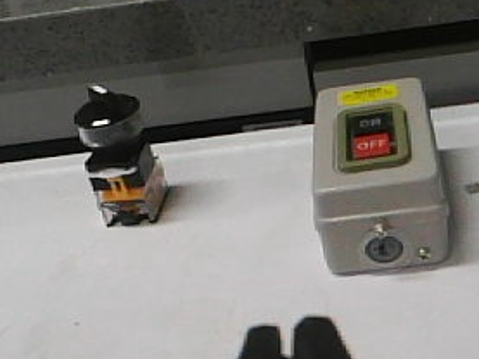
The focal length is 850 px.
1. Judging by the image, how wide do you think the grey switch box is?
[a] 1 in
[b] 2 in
b
